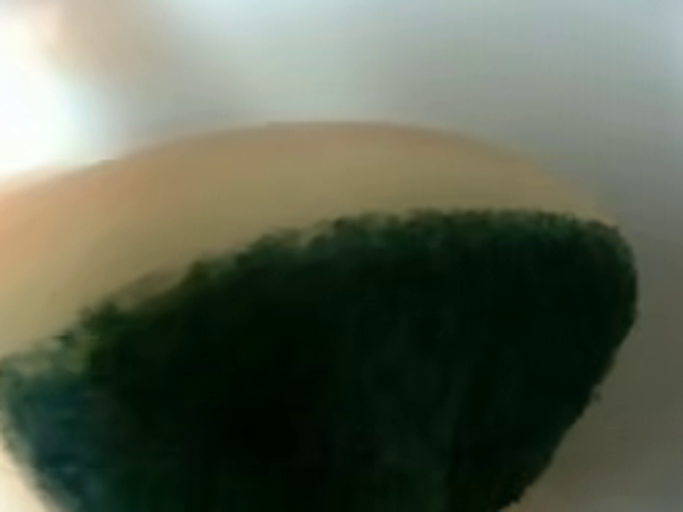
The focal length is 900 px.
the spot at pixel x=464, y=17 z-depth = 102 millimeters
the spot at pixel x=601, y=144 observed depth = 110 millimeters
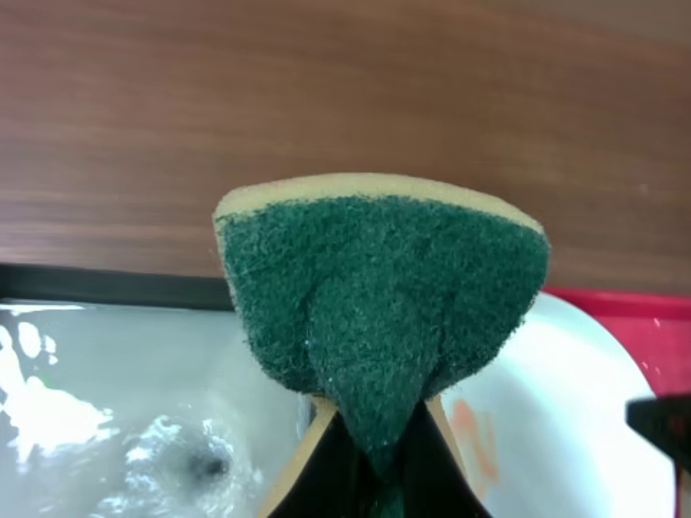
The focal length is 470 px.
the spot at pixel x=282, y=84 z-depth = 338 millimeters
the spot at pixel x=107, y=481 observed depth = 238 millimeters
